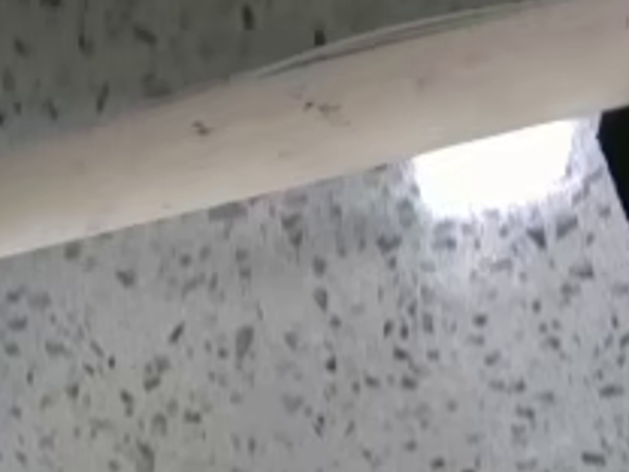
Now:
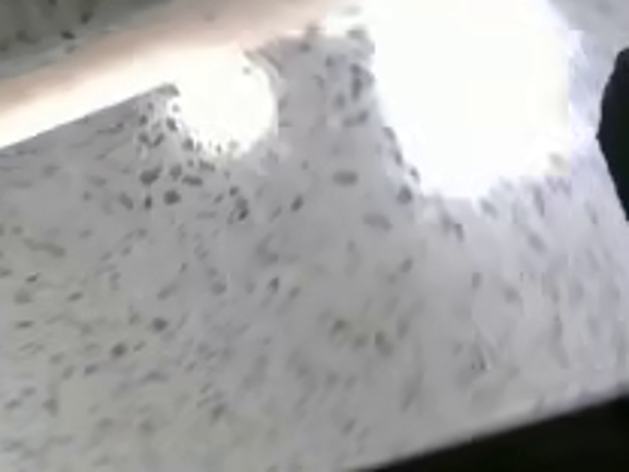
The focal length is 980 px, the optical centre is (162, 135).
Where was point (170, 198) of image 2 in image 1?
out of view
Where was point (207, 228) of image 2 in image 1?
out of view
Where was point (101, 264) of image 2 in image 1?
out of view
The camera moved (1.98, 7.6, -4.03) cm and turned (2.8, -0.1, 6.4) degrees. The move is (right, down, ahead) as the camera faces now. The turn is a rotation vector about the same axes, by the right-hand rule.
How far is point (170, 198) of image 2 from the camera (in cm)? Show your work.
Same point in image 1: out of view, so can't triangulate
Depth by eye ≈ 22.2 cm
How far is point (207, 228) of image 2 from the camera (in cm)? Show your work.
Same point in image 1: out of view, so can't triangulate
Depth by eye ≈ 22.5 cm
